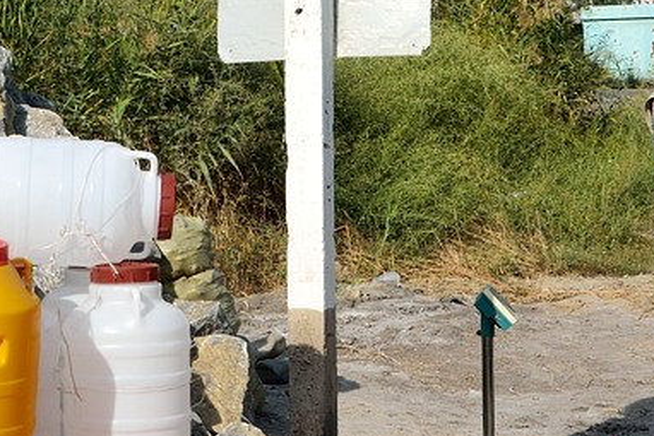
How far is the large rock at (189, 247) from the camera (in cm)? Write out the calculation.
Opposite edges: (183, 214), (183, 278)
Physical size ≈ 33.6 cm
Size in pixels = 278 - 214 = 64 px
Focal length ≈ 1570 px
Distance = focal length * physical size / size in pixels = 1570 * 33.6 / 64 = 824.2 cm
